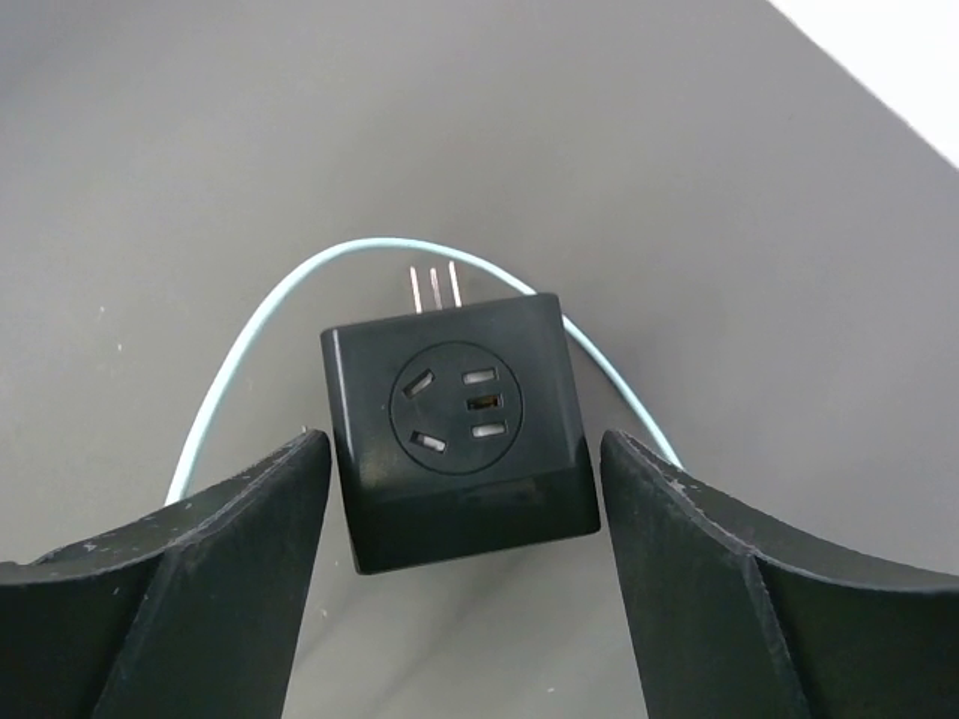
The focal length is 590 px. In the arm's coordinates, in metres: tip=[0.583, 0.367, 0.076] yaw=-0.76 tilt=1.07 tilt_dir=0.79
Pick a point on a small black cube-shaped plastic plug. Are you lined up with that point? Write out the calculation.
Small black cube-shaped plastic plug: at (465, 456)
Spot straight below the gripper: (464, 444)
Error right in the picture ≈ -0.001 m
Error up in the picture ≈ -0.004 m
Picture right, in the arm's axes = (cos(yaw), sin(yaw)) = (cos(-0.76), sin(-0.76)) = (0.725, -0.689)
Picture up, in the arm's axes = (-sin(yaw), cos(yaw)) = (0.689, 0.725)
Move = error right · picture right + error up · picture up = -0.001 · (0.725, -0.689) + (-0.004) · (0.689, 0.725) = (-0.003, -0.002) m
Goal = tip + move = (0.583, 0.367) + (-0.003, -0.002) = (0.580, 0.365) m
Length of the move = √((-0.003)² + (-0.002)²) = 0.004 m
Lined up (within 0.02 m)? 0.004 < 0.02, so yes
